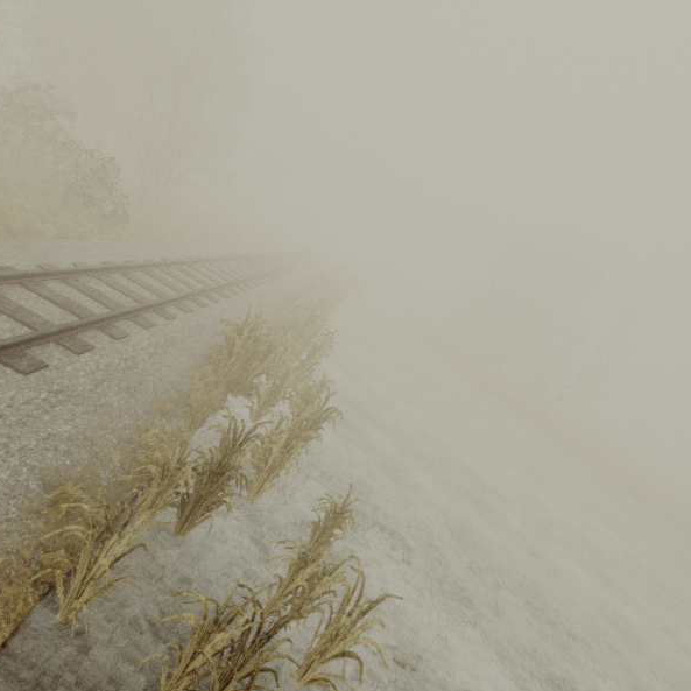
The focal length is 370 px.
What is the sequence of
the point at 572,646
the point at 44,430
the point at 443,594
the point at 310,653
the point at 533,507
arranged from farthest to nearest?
the point at 533,507 > the point at 572,646 > the point at 443,594 > the point at 44,430 > the point at 310,653

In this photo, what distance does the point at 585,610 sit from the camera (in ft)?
32.6

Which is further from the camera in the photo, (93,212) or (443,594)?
(93,212)

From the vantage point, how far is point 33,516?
378 cm

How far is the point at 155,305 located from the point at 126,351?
7.57 feet

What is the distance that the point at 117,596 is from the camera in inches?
160

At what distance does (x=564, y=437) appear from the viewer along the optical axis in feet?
104

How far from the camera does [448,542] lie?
8.99 meters

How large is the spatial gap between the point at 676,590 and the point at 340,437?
54.7 ft

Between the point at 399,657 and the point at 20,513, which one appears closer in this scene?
the point at 20,513

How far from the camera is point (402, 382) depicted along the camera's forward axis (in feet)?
66.9

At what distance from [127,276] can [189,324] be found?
2100 millimetres

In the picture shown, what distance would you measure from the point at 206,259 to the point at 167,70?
10466 mm

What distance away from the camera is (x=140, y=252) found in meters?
12.4

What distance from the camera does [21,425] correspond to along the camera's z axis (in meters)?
4.48

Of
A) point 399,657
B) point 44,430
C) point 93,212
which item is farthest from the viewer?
point 93,212

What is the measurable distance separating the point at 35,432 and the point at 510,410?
32.9 meters

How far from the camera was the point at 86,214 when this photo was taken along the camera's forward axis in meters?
13.4

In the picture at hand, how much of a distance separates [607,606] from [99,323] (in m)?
15.2

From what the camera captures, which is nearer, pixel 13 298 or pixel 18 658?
pixel 18 658

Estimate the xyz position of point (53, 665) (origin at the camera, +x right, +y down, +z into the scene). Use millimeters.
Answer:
(-2679, 2939, 3298)

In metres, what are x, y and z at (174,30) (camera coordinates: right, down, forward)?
(-10.84, -19.87, 23.91)
